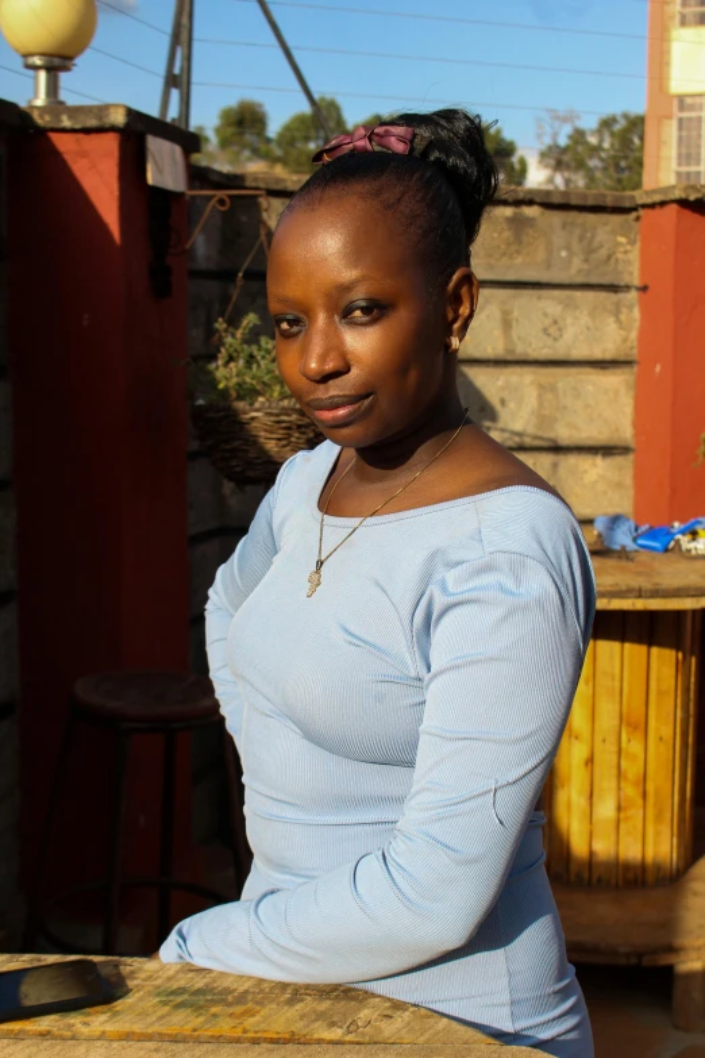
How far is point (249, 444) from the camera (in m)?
3.611
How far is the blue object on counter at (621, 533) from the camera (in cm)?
422.3
